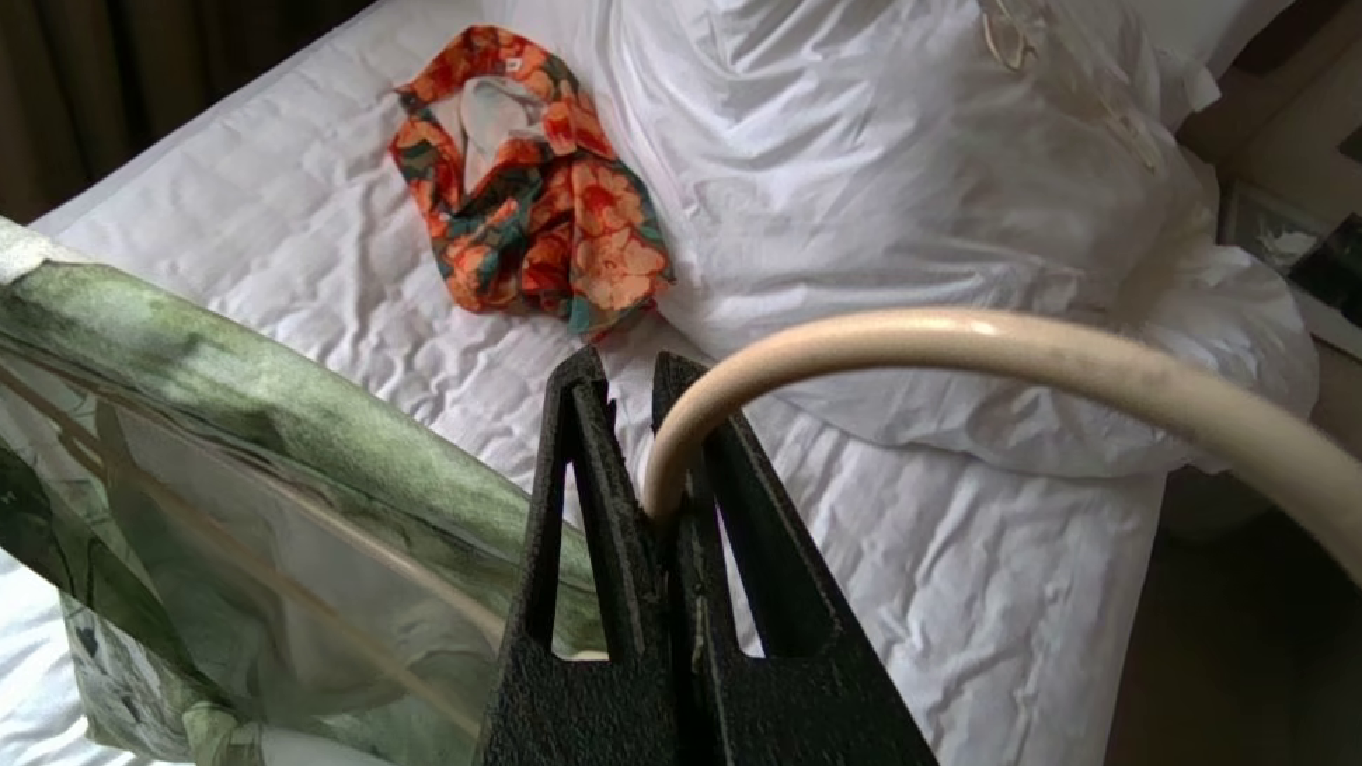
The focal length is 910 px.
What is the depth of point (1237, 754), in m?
1.59
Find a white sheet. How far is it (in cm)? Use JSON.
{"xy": [988, 561], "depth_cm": 92.8}
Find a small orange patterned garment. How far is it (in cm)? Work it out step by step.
Location: (532, 199)
Endpoints: (433, 241), (606, 140)
Size in the image = sqrt((606 - 433)^2 + (241 - 140)^2) = 200 px
Physical size: about 22.1 cm
Distance from the camera = focal length * physical size / size in the image = 910 * 22.1 / 200 = 100.6 cm
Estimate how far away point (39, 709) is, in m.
0.68
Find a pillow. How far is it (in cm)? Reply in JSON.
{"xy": [875, 77], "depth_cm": 85.2}
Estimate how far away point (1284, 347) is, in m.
1.04
